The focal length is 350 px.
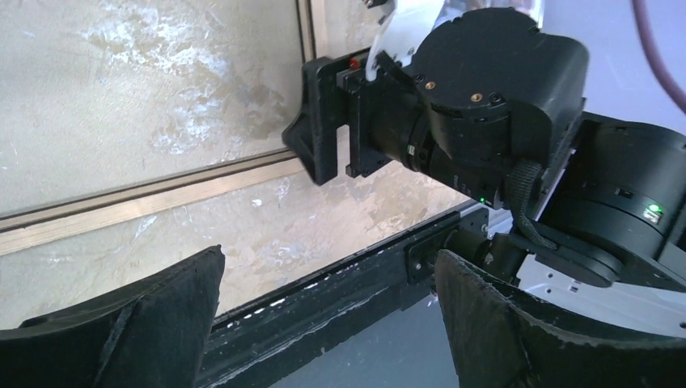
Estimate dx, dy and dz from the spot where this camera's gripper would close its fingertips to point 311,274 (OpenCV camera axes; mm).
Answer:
(-38, 73, 291)

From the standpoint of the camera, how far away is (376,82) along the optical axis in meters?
0.241

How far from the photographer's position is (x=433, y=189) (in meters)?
0.516

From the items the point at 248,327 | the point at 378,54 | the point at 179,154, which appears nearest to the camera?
the point at 378,54

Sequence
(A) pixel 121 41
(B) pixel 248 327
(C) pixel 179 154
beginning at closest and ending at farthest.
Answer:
(A) pixel 121 41 → (C) pixel 179 154 → (B) pixel 248 327

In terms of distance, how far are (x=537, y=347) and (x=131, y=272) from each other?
325 millimetres

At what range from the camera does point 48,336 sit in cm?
5.9

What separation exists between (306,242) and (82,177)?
0.220 meters

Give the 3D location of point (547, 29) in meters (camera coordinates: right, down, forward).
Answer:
(0.364, -0.307, 0.630)

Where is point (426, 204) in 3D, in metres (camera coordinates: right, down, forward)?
(0.116, 0.011, 0.518)

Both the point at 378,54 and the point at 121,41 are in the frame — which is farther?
the point at 121,41

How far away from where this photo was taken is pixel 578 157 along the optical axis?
0.646 ft

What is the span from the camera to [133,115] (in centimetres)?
27.1

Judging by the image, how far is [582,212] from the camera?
179mm

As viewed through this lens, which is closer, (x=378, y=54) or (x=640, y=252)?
(x=640, y=252)

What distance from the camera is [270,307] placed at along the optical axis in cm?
40.1

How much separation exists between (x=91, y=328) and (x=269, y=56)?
0.981ft

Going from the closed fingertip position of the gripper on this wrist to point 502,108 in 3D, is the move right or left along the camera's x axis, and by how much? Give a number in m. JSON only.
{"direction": "right", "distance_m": 0.074}

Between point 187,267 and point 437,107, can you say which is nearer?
point 187,267

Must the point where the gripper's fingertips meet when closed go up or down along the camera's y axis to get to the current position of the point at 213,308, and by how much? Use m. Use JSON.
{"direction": "down", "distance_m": 0.018}

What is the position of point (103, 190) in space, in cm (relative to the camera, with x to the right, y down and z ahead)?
(-19.3, -0.5, 27.2)

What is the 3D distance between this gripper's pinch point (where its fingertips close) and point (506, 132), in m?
0.099

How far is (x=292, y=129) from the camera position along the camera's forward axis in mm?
318

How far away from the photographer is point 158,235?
30.6cm

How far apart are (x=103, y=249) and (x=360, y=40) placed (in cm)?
31.6

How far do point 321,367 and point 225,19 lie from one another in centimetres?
42.8

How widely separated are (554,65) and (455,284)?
0.099 metres
